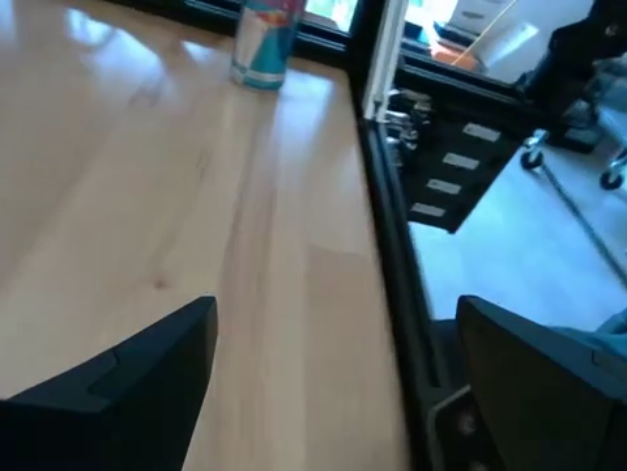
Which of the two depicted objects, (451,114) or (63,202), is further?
(451,114)

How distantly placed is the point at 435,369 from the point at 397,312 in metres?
0.039

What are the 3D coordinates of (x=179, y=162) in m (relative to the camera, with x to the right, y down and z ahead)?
(-0.090, -0.048, 0.279)

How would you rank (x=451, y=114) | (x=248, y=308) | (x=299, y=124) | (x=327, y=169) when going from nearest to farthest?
1. (x=248, y=308)
2. (x=327, y=169)
3. (x=299, y=124)
4. (x=451, y=114)

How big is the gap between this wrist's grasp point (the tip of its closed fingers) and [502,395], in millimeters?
43

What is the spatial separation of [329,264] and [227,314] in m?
0.074

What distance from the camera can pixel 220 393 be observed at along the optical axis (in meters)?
0.179

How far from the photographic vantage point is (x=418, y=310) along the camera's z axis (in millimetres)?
245

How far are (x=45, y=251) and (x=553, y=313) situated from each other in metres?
1.742

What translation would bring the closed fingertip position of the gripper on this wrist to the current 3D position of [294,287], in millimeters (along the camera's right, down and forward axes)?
(-15, 8, 125)

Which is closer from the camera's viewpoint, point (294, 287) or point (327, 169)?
point (294, 287)

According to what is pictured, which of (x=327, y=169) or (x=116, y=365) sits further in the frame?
(x=327, y=169)

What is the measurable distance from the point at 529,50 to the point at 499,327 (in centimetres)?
312.6

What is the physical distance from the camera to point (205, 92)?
35.7cm

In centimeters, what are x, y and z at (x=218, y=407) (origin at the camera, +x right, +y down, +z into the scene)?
(-4.0, 7.2, 17.4)

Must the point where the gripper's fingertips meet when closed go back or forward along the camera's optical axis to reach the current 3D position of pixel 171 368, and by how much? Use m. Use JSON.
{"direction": "back", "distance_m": 0.034}

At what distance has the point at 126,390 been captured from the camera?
2.35 inches

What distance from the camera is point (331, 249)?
10.51 inches

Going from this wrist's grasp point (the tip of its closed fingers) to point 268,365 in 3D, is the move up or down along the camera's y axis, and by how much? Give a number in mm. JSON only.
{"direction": "down", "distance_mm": 40}

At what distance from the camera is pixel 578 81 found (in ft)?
1.651

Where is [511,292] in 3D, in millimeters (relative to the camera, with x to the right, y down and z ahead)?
(731, 211, 1597)

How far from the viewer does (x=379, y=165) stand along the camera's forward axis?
13.94 inches

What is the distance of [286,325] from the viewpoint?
0.707 ft

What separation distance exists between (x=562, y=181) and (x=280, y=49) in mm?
2598

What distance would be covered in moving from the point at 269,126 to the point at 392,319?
0.629 feet

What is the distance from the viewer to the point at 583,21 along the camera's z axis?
0.477 metres

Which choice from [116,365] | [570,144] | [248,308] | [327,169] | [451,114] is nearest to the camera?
[116,365]
